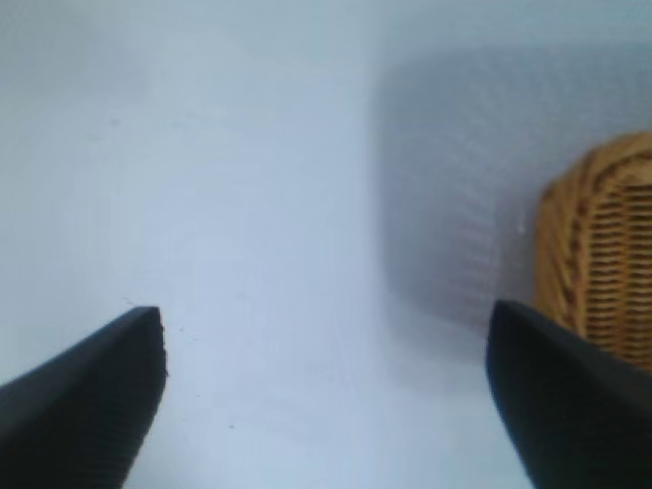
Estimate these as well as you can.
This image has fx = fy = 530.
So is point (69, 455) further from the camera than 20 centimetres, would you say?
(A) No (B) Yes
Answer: (A) No
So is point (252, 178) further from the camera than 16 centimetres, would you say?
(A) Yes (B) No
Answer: (A) Yes
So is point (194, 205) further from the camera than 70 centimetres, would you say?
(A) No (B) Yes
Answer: (A) No
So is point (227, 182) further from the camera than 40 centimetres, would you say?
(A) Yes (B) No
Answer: (B) No
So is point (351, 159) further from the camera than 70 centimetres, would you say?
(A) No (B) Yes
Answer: (A) No
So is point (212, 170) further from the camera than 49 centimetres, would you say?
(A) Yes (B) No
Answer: (B) No
